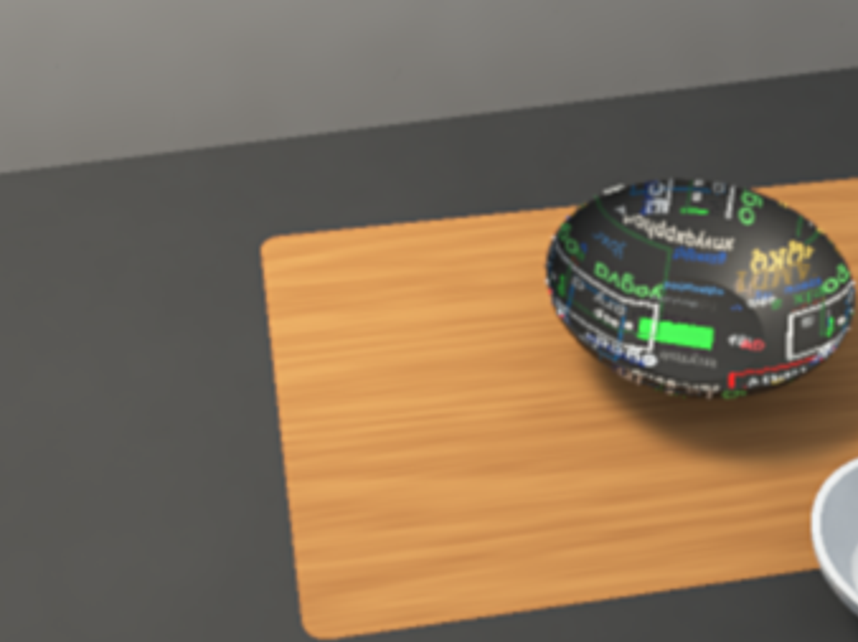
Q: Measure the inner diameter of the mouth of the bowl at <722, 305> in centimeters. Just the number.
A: 14
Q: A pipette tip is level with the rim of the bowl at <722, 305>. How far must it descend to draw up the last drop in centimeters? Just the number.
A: 3
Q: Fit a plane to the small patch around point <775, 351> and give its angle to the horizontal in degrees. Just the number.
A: 30
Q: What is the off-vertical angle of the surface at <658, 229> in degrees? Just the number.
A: 51
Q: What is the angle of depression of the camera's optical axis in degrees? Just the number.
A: 45
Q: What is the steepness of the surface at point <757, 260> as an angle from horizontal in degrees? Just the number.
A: 35
